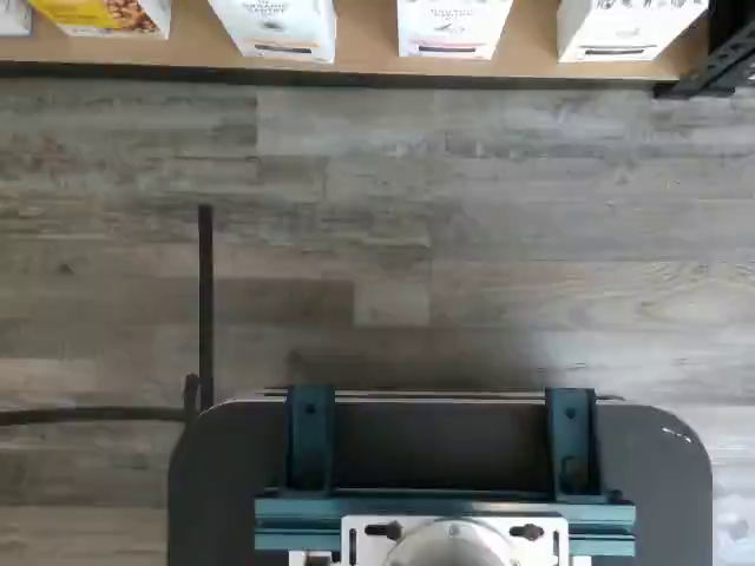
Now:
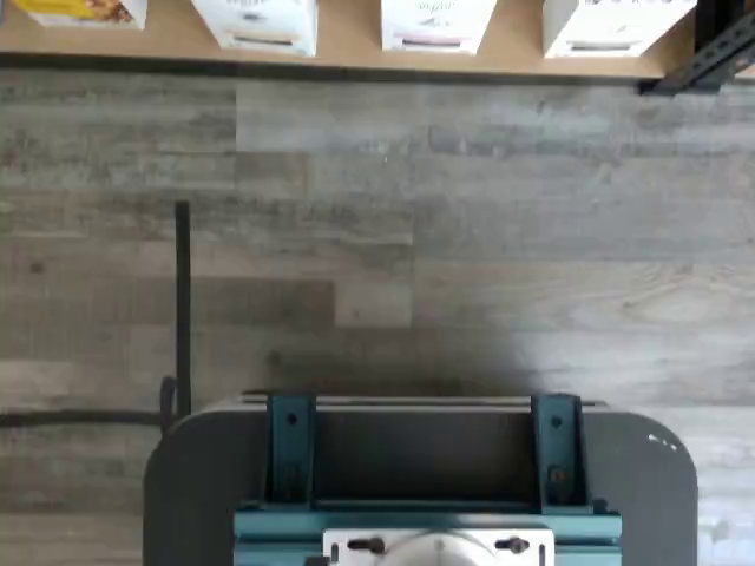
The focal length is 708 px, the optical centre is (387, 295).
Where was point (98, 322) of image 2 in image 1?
[124, 322]
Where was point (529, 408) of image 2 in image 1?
[543, 400]
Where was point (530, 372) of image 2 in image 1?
[548, 370]
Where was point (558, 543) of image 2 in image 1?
[572, 530]
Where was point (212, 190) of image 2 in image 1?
[235, 193]
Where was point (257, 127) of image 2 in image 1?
[278, 133]
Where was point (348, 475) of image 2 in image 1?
[366, 465]
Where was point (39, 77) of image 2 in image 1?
[69, 85]
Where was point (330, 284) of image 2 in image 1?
[349, 284]
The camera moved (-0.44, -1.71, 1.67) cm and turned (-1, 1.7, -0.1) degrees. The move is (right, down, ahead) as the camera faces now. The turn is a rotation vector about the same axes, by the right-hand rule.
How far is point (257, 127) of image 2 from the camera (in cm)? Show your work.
Same point in image 1: (278, 133)
Lens distortion: small
Without the rotation = (278, 133) rotated by (1, -1.7, 0.1) degrees = (256, 119)
Shift in y = 119 − 127 = -8 px, too small to triangulate
Depth by eye ≈ 97.6 cm
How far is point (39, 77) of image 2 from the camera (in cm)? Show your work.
Same point in image 1: (69, 85)
Lens distortion: small
Without the rotation = (69, 85) rotated by (1, -1.7, 0.1) degrees = (42, 68)
Shift in y = 68 − 77 = -9 px, too small to triangulate
Depth by eye ≈ 97.5 cm
